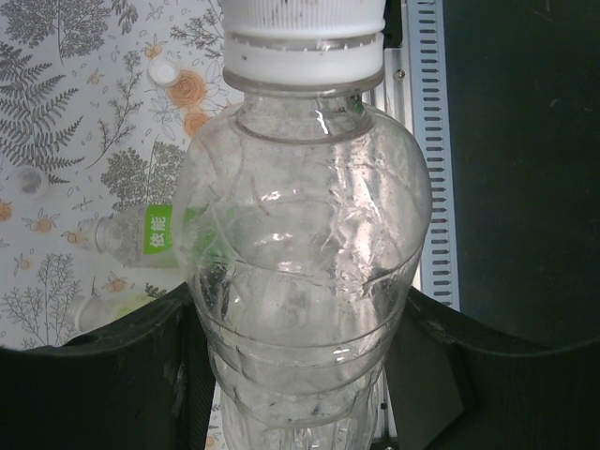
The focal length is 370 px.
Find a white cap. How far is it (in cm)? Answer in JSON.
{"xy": [167, 70], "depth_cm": 38.1}
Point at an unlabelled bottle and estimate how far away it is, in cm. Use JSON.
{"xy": [305, 263], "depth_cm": 7.2}
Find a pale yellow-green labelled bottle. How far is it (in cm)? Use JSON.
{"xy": [108, 307], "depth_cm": 31.7}
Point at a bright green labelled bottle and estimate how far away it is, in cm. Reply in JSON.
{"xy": [142, 235], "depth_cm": 31.8}
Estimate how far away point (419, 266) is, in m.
0.39
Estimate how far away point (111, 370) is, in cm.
6.3
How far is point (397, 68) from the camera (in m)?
0.40
